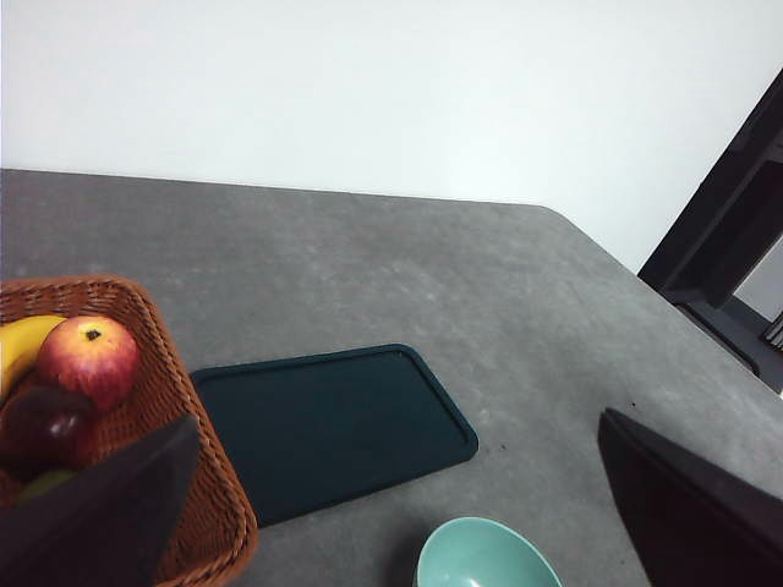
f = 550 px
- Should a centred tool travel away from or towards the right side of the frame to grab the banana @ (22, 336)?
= away from
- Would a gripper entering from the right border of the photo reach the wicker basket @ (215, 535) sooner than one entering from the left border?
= no
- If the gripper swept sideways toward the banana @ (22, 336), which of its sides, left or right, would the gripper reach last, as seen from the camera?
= left
